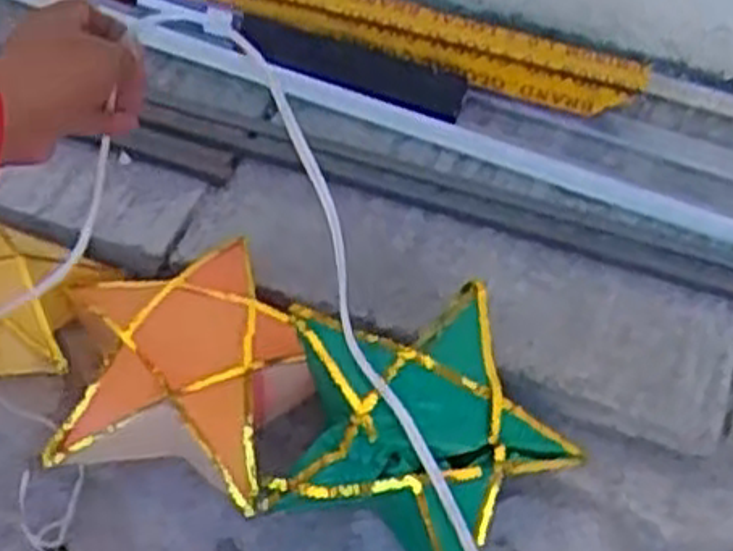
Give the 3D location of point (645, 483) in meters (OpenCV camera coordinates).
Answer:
(0.209, 0.156, 0.800)

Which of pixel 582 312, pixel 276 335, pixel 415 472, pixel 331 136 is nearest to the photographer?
pixel 415 472

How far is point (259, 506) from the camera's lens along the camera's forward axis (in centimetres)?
71.9

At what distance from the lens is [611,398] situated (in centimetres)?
82.1

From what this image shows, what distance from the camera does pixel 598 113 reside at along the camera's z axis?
1020 millimetres

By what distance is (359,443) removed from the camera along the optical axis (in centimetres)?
70.9

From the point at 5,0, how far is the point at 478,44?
475 mm

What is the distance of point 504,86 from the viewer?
1.023m

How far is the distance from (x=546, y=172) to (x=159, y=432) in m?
0.441

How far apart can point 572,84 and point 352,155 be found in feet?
0.736

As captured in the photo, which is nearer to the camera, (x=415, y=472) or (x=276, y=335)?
(x=415, y=472)

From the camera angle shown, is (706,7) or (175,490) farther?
(706,7)

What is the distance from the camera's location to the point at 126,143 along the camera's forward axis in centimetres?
95.3

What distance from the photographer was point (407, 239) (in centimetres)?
91.2

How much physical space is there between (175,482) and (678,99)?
0.613 metres

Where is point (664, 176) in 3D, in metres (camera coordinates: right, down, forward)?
(0.276, -0.091, 0.990)

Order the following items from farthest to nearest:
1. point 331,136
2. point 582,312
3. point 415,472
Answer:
point 331,136
point 582,312
point 415,472

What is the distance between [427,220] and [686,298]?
228 mm

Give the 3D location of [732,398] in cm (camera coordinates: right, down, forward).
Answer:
(28.6, 9.6, 83.4)

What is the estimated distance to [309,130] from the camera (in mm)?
941

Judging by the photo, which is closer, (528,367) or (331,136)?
(528,367)

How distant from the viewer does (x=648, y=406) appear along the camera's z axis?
821 mm

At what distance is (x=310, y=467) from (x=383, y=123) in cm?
38.7
